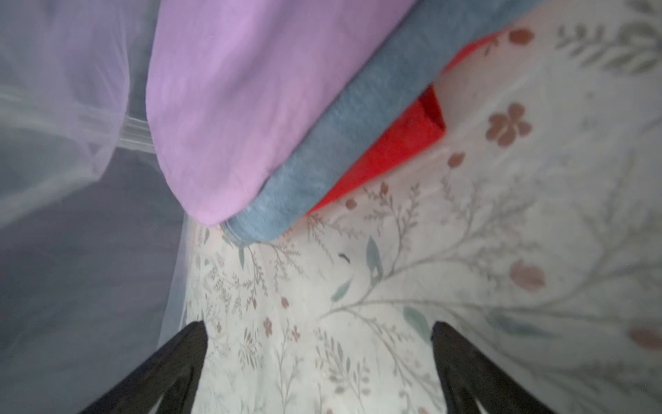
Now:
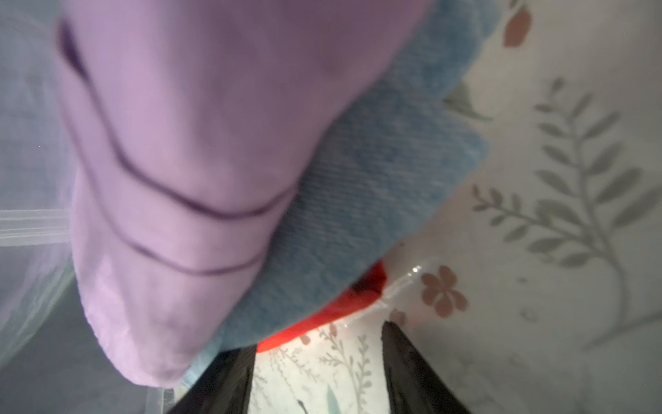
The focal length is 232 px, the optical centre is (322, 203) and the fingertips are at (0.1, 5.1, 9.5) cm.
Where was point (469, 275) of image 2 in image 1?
[538, 104]
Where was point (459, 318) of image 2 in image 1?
[520, 144]
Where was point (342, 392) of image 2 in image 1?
[385, 238]
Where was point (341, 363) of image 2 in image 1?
[388, 214]
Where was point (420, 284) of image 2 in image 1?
[486, 124]
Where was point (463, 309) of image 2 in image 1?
[525, 135]
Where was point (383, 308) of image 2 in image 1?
[442, 155]
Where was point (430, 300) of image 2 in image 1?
[493, 136]
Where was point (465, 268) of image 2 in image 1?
[535, 99]
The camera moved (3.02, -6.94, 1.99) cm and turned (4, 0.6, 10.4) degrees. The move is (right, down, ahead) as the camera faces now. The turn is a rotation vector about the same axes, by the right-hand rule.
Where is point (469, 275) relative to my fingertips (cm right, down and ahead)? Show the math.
Same point in image 1: (538, 104)
Lens distortion: small
Without the rotation = (538, 104) rotated by (-4, -0.6, -10.4) degrees = (508, 88)
Parallax in y = 88 - 275 = -187 px
Pixels from centre = 88 - 203 = -115 px
Depth = (focal length × move down - pixels from centre × move ahead) / parallax = (232 × (-6.94) - (-115) × 1.99) / (-187) = (-1610.08 - (-228.85)) / (-187) = -1381.23 / (-187) = 7.4 cm
Right of the camera ≈ 4.7 cm
Down from the camera ≈ 2.1 cm
Offset = (right, down, depth) - fingertips = (4.7, 2.1, 7.4) - (0.1, 5.1, 9.5) = (4.6, -3.0, -2.1) cm
Between the fingers? no
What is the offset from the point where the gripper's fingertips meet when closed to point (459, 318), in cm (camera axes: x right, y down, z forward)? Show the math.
Same point in image 1: (520, 144)
Lens distortion: small
Without the rotation = (520, 144) rotated by (-4, -0.6, -10.4) degrees = (500, 128)
Parallax in y = 128 - 318 = -190 px
Pixels from centre = 128 - 203 = -75 px
Depth = (focal length × move down - pixels from centre × move ahead) / parallax = (232 × (-6.94) - (-75) × 1.99) / (-190) = (-1610.08 - (-149.25)) / (-190) = -1460.83 / (-190) = 7.7 cm
Right of the camera ≈ 4.6 cm
Down from the camera ≈ 3.6 cm
Offset = (right, down, depth) - fingertips = (4.6, 3.6, 7.7) - (0.1, 5.1, 9.5) = (4.5, -1.5, -1.8) cm
Between the fingers? no
